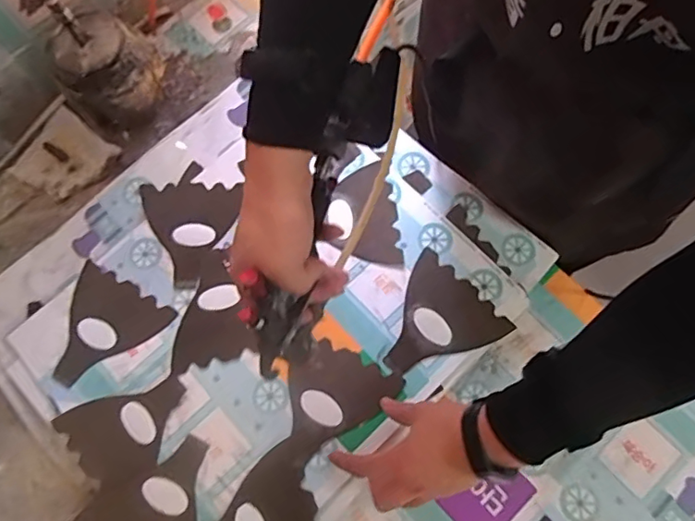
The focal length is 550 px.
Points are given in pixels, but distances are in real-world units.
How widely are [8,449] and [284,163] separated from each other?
48.9 centimetres

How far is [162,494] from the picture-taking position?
1.838 feet

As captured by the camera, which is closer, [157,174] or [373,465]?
[373,465]

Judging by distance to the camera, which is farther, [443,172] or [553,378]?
[443,172]

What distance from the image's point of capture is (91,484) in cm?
57.5

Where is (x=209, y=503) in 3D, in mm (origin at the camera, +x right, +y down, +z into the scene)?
(-139, 245, 557)

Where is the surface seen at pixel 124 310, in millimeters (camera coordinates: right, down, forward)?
(-252, 57, 628)

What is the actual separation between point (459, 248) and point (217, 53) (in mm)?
417

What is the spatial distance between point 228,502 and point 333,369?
167 millimetres

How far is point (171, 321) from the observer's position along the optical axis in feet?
2.042

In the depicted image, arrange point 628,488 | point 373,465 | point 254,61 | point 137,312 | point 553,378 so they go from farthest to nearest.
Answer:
point 137,312
point 628,488
point 373,465
point 553,378
point 254,61

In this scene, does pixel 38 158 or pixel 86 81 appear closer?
pixel 86 81

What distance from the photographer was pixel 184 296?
0.629 metres

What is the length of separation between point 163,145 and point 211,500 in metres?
0.425

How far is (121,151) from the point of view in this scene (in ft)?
2.292

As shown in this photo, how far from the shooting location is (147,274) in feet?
2.099

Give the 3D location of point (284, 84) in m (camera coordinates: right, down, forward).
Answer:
(-0.042, -0.117, 0.366)

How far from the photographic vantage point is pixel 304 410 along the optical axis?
583mm

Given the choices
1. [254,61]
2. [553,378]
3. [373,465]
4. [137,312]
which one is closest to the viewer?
[254,61]

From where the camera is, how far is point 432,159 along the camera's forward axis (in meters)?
0.665

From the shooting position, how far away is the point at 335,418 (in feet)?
1.893

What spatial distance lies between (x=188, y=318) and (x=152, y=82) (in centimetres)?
29.5

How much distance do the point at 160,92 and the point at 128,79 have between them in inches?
2.85
